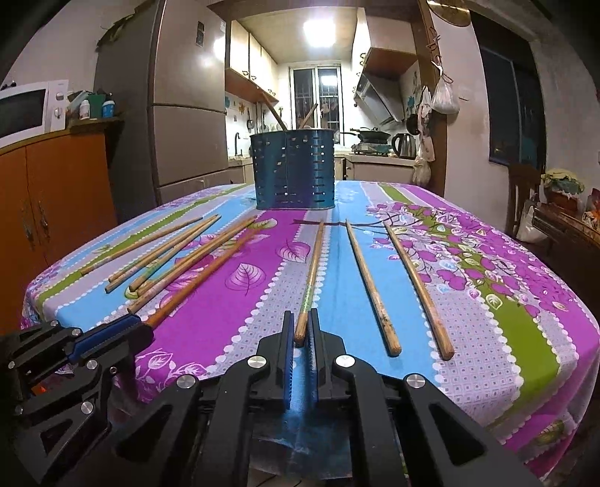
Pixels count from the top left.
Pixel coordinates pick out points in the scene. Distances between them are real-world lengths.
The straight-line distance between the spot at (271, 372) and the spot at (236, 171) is 176.0 cm.
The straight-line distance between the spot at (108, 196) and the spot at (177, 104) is 49.7 cm.
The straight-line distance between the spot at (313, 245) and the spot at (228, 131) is 264.6 cm.
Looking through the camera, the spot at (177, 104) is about 76.8 cm away.
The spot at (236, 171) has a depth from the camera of 166.2 cm.
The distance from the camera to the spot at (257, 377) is 7.2 cm.
